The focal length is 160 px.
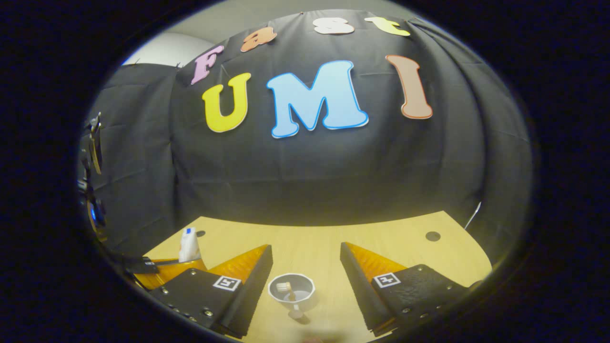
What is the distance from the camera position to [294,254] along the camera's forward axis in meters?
0.415

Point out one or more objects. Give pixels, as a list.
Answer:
- cup (292, 289)

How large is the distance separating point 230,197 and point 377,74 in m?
0.913

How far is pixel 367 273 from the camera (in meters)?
0.080

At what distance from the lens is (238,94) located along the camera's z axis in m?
0.584

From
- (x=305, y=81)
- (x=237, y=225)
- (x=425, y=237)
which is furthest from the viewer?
(x=237, y=225)

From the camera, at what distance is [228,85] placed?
0.588m

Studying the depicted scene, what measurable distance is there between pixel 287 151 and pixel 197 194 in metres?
0.659

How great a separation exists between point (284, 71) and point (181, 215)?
107.3cm

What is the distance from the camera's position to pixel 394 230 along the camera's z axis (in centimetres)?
44.5

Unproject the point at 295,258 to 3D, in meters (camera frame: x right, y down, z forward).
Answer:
(-0.030, 0.280, 0.393)

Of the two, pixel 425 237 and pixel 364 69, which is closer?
pixel 425 237

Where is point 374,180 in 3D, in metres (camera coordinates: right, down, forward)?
(0.253, 0.020, 0.529)

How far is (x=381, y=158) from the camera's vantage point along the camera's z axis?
50.4 cm

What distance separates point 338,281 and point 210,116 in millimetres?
939

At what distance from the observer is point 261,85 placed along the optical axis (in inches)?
21.75

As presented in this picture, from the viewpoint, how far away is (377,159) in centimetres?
50.9

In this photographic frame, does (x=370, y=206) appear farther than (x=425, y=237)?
Yes
